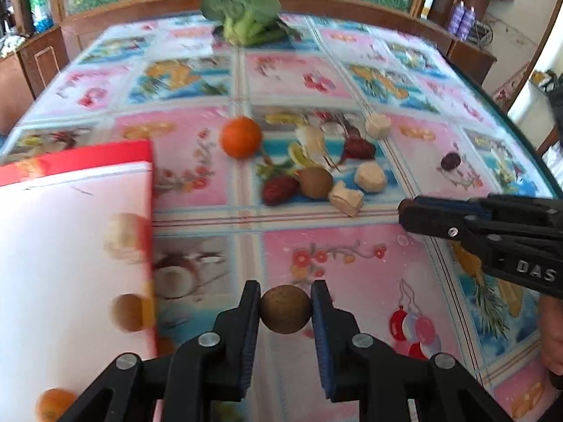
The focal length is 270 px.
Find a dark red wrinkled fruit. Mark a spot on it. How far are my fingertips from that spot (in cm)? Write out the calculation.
Where the fingertips would meet: pixel (282, 292), depth ≈ 13.1 cm
Dark red wrinkled fruit: pixel (277, 190), depth ≈ 18.4 cm
Ahead = object depth - fingertip depth = 18.4 - 13.1 = 5.3 cm
Right of the fingertips ≈ -0.4 cm
Down from the fingertips ≈ -5.6 cm
Straight-line distance = sqrt(ahead^2 + right^2 + down^2) = sqrt(5.3^2 + (-0.4)^2 + (-5.6)^2) = 7.7 cm
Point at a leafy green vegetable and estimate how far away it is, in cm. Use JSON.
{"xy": [248, 13], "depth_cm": 31.1}
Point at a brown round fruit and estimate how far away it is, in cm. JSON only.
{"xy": [285, 306], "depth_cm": 10.3}
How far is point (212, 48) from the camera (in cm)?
34.3
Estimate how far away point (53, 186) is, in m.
0.167
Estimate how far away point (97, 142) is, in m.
0.210
